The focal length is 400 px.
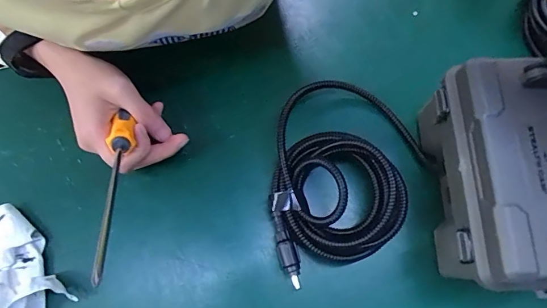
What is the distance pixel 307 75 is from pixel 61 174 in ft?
0.850

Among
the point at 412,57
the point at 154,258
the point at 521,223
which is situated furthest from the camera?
the point at 412,57

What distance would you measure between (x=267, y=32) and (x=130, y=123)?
18.1 centimetres

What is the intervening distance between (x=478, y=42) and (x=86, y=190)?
429 mm

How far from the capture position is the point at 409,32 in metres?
0.432

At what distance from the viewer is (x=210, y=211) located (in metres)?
0.376

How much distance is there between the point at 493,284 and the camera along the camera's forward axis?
271mm

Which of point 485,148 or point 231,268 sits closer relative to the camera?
point 485,148

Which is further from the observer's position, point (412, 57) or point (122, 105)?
point (412, 57)

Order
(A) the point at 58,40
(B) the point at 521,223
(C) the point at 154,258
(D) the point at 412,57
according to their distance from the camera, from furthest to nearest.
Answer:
(D) the point at 412,57 > (C) the point at 154,258 > (A) the point at 58,40 > (B) the point at 521,223

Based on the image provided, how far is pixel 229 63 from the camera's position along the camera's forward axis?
425 mm

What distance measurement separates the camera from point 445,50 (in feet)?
1.390

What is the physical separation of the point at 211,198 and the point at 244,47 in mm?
167

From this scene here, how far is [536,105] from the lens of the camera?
288 millimetres

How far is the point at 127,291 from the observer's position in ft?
1.139

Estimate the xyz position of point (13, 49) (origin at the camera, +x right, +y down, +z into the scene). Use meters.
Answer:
(-0.237, -0.095, 0.365)

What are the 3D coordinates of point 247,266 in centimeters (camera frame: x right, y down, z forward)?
(-2.3, 10.3, 36.5)

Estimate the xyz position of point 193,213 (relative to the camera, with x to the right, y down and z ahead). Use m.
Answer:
(-0.074, 0.056, 0.374)

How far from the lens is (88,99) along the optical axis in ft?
1.096

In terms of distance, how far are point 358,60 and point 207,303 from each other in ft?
0.928

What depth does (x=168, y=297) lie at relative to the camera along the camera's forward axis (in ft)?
1.154

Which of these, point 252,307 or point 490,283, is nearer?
point 490,283

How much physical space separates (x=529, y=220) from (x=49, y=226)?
385 mm
